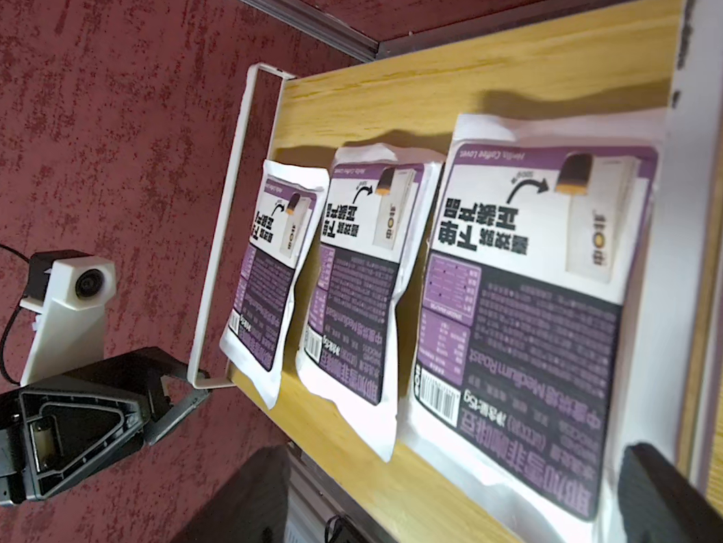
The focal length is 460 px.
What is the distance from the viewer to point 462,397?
0.519ft

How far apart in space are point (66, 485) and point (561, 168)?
0.355 meters

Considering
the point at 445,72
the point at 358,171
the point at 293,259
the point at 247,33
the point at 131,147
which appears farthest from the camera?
the point at 247,33

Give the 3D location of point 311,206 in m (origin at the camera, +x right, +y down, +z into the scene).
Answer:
(-0.026, -0.035, 0.264)

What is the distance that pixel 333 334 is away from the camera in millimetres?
226

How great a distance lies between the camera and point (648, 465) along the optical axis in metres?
0.082

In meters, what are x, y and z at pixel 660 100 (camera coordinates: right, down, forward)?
(0.089, -0.047, 0.119)

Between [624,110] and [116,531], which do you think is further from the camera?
[116,531]

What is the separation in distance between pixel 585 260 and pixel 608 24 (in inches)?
3.01

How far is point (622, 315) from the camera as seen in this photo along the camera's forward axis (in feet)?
0.374

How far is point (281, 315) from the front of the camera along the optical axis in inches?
10.71

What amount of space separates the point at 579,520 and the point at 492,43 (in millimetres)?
158

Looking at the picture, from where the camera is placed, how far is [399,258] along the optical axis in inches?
7.37

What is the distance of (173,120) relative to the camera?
2.456ft

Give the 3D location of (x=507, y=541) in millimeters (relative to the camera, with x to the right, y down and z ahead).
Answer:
(49, 82, 155)

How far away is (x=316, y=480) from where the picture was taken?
0.859m

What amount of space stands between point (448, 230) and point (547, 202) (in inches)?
1.61

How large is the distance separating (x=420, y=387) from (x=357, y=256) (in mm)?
64

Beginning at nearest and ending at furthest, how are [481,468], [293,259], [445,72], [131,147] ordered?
1. [481,468]
2. [445,72]
3. [293,259]
4. [131,147]

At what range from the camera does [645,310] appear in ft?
0.328

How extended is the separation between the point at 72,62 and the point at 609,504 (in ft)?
2.553

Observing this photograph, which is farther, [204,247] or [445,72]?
[204,247]

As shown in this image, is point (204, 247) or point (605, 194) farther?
point (204, 247)
